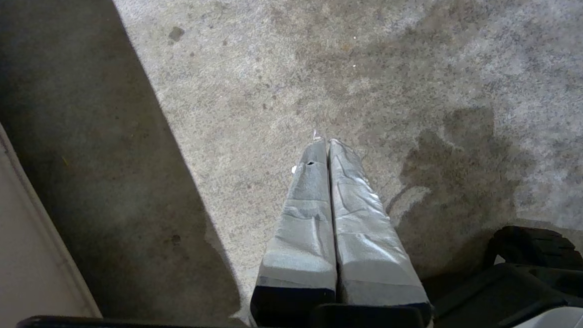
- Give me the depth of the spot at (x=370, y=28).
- Approximately 480 mm
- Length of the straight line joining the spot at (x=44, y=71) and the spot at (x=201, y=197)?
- Approximately 312 mm
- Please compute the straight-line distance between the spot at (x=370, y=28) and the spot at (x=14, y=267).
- Approximately 522 mm
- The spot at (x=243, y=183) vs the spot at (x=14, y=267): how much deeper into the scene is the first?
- Approximately 196 mm
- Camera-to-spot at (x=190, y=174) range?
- Approximately 530 mm
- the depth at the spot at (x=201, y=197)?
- Approximately 536 mm
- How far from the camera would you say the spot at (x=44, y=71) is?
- Approximately 512 mm
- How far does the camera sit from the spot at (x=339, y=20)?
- Approximately 480 mm
